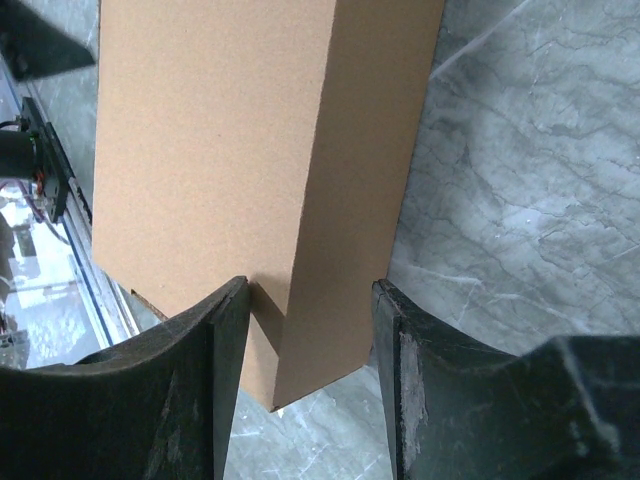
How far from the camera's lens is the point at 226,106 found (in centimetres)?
15.1

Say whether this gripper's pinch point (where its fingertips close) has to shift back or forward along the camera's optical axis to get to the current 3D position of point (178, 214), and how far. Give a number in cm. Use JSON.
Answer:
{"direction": "forward", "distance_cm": 3.0}

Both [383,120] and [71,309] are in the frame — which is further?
[71,309]

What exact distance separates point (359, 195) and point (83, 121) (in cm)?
41.3

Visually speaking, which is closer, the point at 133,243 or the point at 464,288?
the point at 464,288

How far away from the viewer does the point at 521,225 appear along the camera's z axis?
0.465 feet

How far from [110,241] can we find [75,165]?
0.964 ft

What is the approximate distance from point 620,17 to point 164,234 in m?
0.194

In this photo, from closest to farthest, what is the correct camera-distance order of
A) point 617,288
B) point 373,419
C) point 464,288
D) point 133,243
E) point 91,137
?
point 617,288 < point 464,288 < point 373,419 < point 133,243 < point 91,137

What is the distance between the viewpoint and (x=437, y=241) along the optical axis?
0.537 ft

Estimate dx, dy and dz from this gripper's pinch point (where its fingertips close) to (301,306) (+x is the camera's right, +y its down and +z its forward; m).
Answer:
(-0.006, 0.008, -0.011)

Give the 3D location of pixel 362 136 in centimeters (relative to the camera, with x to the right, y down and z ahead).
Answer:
(1.2, -3.5, 13.8)

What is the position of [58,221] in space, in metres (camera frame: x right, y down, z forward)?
(-0.344, -0.020, 0.498)

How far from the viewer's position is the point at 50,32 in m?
0.280

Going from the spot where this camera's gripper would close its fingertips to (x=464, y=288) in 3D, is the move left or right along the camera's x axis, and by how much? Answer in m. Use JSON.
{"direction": "right", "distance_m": 0.058}

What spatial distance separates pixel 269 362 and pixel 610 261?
119mm

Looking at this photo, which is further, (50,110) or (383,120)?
(50,110)

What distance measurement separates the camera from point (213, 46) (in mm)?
154

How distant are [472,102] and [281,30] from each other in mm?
76

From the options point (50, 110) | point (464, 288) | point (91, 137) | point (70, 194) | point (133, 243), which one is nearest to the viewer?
point (464, 288)

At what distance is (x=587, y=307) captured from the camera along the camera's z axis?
0.130 meters

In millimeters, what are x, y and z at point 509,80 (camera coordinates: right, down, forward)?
(66, -57, 141)

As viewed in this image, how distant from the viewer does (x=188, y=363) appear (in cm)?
8.7

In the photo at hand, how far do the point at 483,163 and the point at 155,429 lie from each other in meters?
0.135

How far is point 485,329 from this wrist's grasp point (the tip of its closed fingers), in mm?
67

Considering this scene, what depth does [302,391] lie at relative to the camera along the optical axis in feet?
0.500

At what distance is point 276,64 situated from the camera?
132mm
